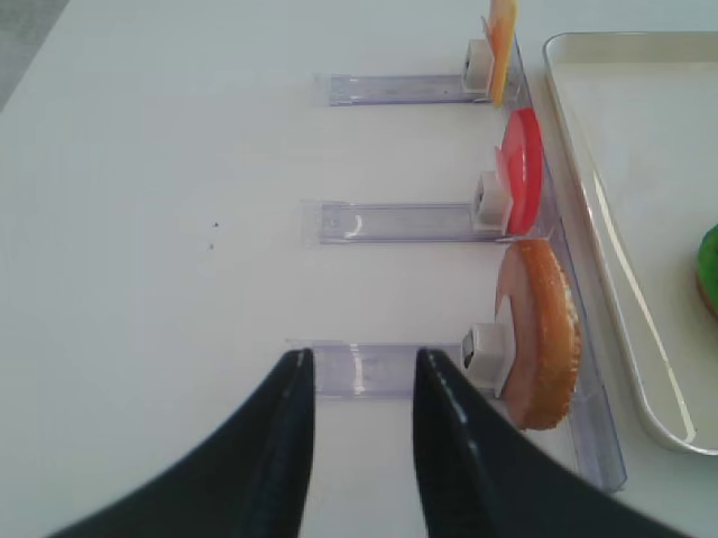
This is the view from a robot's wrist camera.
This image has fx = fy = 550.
Q1. How much is the distance from the spot at (549, 267) to the spot at (295, 420)? I need it in inches. Answer in JSON.
A1. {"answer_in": 7.5}

Q2. At what distance from the camera does the spot at (169, 184) appear? I need it in inches. Answer in JSON.
A2. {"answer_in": 16.9}

Q3. Determine whether the spot at (254, 182) is positioned at a distance of less than 30 inches from the camera. Answer in JSON.
A3. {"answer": true}

Q4. Quick check: how far is the spot at (560, 445) from the spot at (169, 184)? I need it in inches. Answer in JSON.
A4. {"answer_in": 12.9}

Q5. The spot at (560, 445): how much farther than the spot at (557, 369)? I need it in inches. Answer in JSON.
A5. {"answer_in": 2.7}

Q6. How far does the spot at (295, 420) lie from the point of view of this shot? I need it in inches. Answer in JSON.
A6. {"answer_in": 3.6}

Q7. quick q: the spot at (549, 267) farther from cam than the spot at (20, 104)? Answer in JSON.
A7. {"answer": false}

Q8. Please estimate how far the spot at (20, 104) lies from the spot at (254, 182). I need it in inches. Answer in JSON.
A8. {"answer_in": 9.5}

